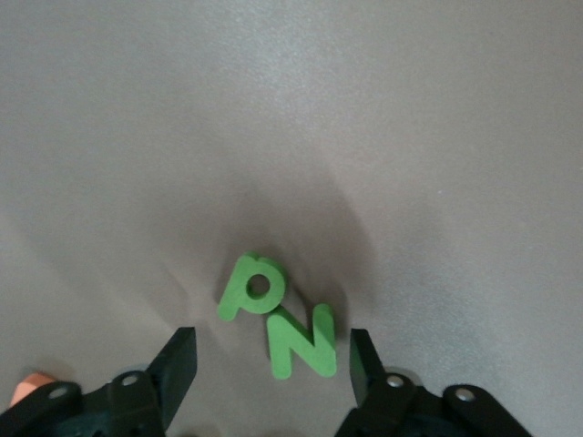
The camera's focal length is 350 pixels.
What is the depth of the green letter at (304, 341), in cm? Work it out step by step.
Real size ≈ 3.0 cm
Edges: (268, 343), (334, 340)
Size in pixels = √((334 - 268)² + (343 - 340)²) = 66 px
Depth = focal length × real size / size in pixels = 350 × 3.0 / 66 = 15.9 cm
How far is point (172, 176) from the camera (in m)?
0.153
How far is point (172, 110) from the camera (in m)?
0.148
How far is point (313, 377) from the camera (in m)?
0.169
